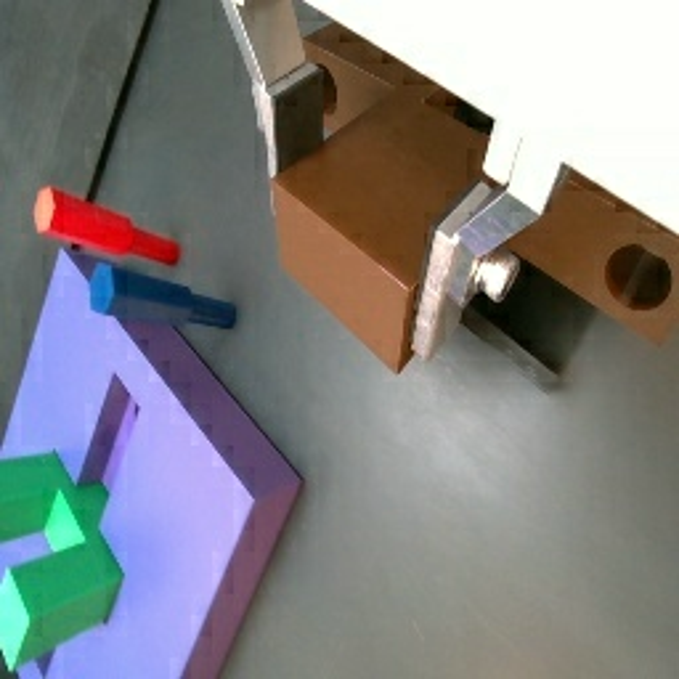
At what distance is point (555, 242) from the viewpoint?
0.168m

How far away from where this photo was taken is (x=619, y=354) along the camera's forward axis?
0.196 metres

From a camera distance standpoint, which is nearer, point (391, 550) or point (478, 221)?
point (478, 221)

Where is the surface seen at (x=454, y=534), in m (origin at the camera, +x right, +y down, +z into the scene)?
(0.068, 0.079, 0.227)

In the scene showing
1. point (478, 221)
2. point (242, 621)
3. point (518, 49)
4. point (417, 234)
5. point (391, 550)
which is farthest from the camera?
point (242, 621)

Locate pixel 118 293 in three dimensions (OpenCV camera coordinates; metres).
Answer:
(-0.113, -0.020, 0.219)

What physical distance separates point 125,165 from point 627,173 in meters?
0.406

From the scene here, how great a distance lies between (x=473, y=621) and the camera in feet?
0.723

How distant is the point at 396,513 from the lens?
24.3 cm

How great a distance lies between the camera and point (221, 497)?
0.236m

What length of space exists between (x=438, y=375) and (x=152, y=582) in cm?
20.1

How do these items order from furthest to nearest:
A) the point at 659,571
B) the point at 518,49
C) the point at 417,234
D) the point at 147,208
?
the point at 147,208 → the point at 659,571 → the point at 417,234 → the point at 518,49

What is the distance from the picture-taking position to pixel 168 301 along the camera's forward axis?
249 millimetres

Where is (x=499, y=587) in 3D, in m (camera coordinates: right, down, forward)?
(0.088, 0.096, 0.215)

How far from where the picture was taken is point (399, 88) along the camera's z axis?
7.71 inches

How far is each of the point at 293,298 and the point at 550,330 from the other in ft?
0.517

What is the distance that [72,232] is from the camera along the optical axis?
10.34 inches

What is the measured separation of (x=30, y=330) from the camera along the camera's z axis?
1.345ft

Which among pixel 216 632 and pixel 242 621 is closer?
pixel 216 632

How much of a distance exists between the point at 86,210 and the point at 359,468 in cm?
21.4

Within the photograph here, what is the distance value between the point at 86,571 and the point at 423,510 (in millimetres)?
212

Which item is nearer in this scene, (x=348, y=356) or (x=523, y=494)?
(x=523, y=494)

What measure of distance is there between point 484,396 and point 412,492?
58mm
